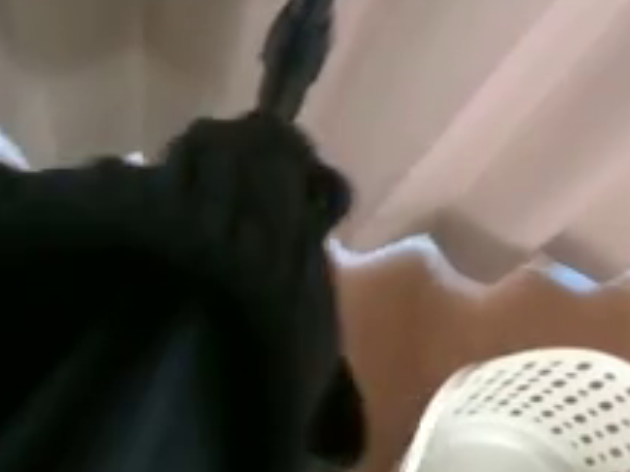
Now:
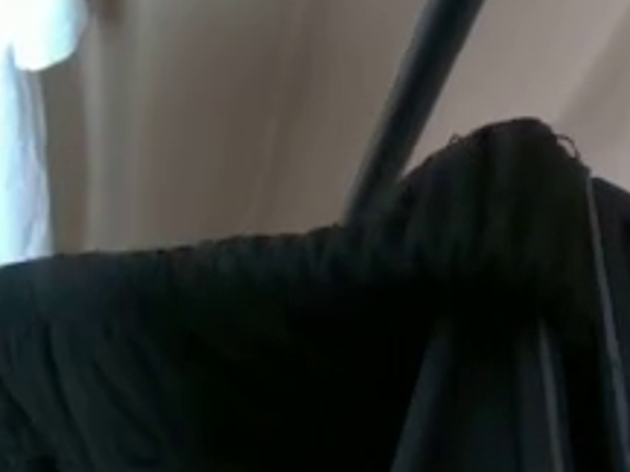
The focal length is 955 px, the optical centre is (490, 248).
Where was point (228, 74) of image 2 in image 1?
out of view
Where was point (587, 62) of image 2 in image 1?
out of view
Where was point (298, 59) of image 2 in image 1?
out of view
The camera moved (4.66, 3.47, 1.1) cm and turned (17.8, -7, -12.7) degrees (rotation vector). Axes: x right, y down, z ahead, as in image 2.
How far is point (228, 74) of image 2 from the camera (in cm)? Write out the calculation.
Same point in image 1: out of view, so can't triangulate
Estimated depth ≈ 79.2 cm
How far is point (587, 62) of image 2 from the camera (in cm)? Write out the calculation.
Same point in image 1: out of view, so can't triangulate
Estimated depth ≈ 69.4 cm
